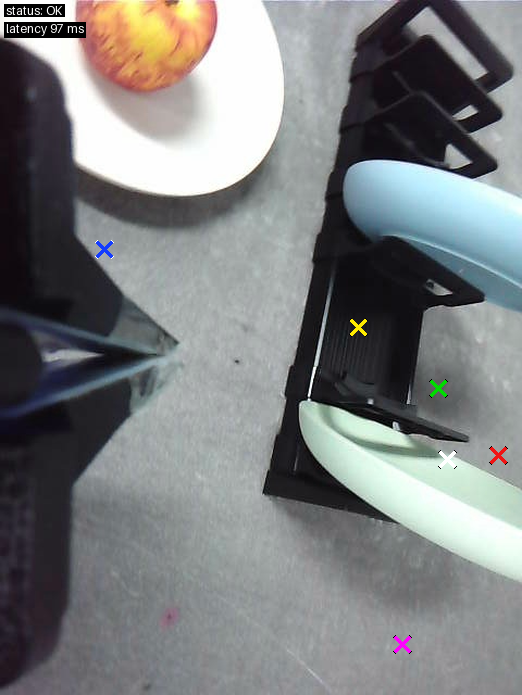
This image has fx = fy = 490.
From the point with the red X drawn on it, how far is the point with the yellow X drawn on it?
9.2 in
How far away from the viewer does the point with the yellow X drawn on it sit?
15.7 in
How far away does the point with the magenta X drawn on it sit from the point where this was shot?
15.6 in
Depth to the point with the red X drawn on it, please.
20.0 in
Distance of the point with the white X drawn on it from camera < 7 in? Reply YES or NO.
NO
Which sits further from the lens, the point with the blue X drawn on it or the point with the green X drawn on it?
the point with the green X drawn on it
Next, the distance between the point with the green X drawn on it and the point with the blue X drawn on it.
12.8 in
